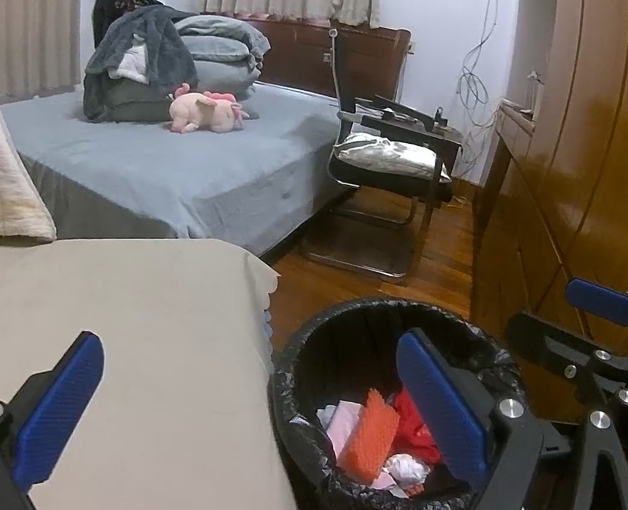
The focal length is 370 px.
I'm trying to figure out if the pink plush toy at (208,111) or the point at (310,255) is closer to the camera. Which? Tell me briefly.
Looks like the pink plush toy at (208,111).
What's the depth of the orange sponge at (370,436) in this frame, in m? Tell me briefly.
The camera is 0.4 m from the orange sponge at (370,436).
The cushion at (394,168) vs the grey sheet at (167,168): is the first one nearer the camera?
no
